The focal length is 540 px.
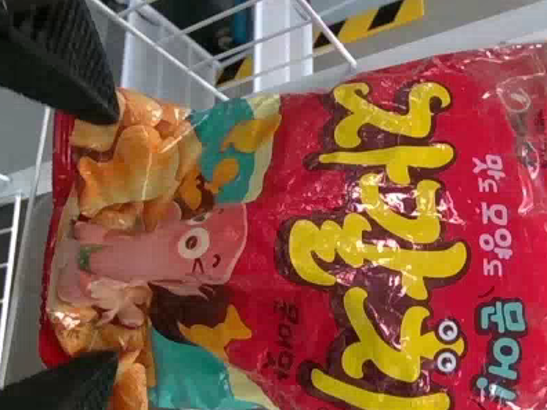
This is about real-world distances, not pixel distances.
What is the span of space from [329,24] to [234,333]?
164.2 centimetres

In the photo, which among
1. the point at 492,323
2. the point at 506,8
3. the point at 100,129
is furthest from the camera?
the point at 506,8

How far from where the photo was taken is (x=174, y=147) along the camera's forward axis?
8.94 inches

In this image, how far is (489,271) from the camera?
160 mm

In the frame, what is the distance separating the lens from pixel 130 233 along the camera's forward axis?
7.75 inches

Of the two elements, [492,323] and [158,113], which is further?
[158,113]

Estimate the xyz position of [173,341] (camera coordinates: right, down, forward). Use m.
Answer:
(-0.038, 0.053, 0.209)

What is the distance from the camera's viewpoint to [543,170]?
0.575 feet

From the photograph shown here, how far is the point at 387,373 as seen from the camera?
0.16 m

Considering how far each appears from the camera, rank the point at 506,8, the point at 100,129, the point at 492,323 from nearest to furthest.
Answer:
the point at 492,323, the point at 100,129, the point at 506,8

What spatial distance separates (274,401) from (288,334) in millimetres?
33

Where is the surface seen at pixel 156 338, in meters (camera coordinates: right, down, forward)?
(-0.045, 0.052, 0.213)

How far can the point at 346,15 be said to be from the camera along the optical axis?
5.499 ft

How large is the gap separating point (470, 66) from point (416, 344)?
0.11 m

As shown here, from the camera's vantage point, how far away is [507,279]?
0.522 feet

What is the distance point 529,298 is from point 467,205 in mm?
34

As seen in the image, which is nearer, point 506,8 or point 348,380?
point 348,380

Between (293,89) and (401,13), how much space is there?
1409mm

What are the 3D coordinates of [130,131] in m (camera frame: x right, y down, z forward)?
(-0.057, -0.029, 0.228)

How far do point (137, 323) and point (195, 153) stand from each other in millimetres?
70

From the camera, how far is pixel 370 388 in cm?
15.9

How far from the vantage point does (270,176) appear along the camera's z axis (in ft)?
0.61
